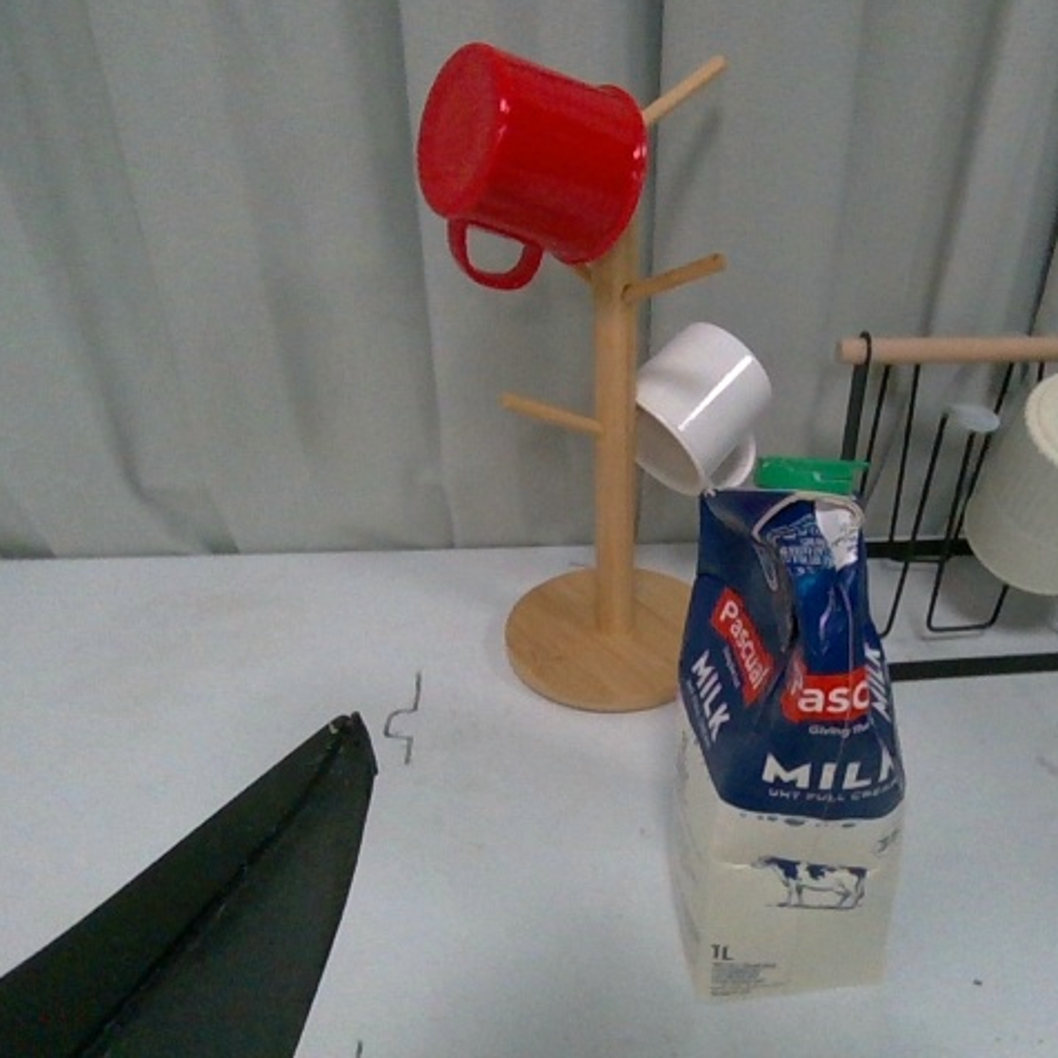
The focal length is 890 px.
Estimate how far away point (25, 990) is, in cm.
6.1
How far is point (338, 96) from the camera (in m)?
0.439
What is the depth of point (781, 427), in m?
0.557
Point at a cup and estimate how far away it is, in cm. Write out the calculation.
Location: (532, 156)
Edges: (419, 143), (632, 214)
Apparent size = sqrt((632 - 419)^2 + (214 - 143)^2) = 225 px
Real size: about 9.2 cm
Depth = focal length * real size / apparent size = 890 * 9.2 / 225 = 36.4 cm
